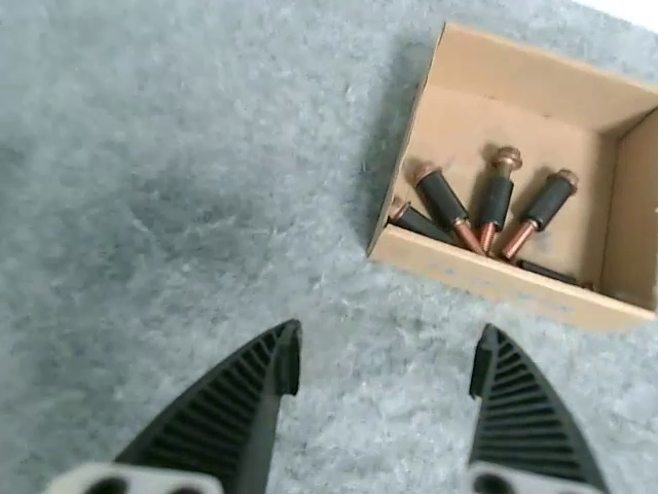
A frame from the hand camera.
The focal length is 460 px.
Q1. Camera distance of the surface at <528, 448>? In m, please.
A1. Approximately 0.08 m

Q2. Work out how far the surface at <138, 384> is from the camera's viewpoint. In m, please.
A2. Approximately 0.26 m

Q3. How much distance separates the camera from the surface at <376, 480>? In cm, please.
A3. Approximately 25 cm

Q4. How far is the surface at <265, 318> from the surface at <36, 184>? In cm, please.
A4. Approximately 17 cm

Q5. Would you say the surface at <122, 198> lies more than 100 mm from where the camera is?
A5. Yes

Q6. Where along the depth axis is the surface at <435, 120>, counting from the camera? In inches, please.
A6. Approximately 13 in

